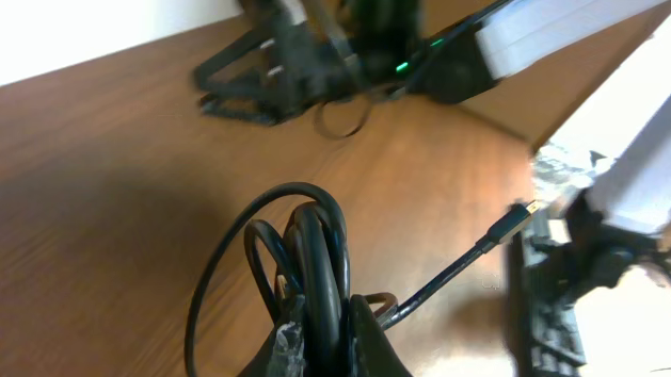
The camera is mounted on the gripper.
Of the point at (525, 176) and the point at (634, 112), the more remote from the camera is the point at (634, 112).
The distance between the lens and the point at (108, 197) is 38.7 centimeters.
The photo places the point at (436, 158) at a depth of 68.1 centimeters.
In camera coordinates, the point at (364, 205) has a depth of 51.4 centimeters.
